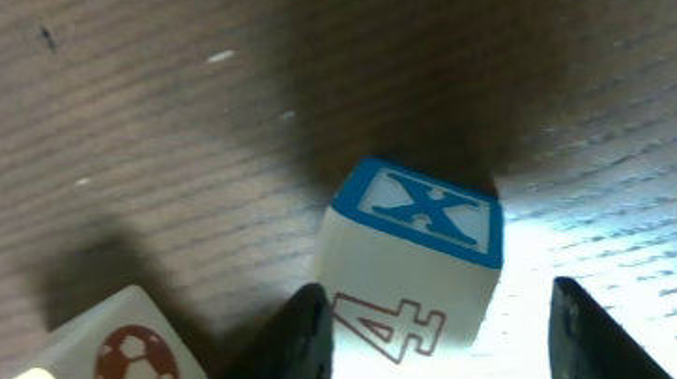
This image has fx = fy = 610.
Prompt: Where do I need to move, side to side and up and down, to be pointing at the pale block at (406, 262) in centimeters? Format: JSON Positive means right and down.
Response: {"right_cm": -0.3, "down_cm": -1.0}

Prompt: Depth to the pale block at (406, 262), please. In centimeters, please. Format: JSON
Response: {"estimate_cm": 9.5}

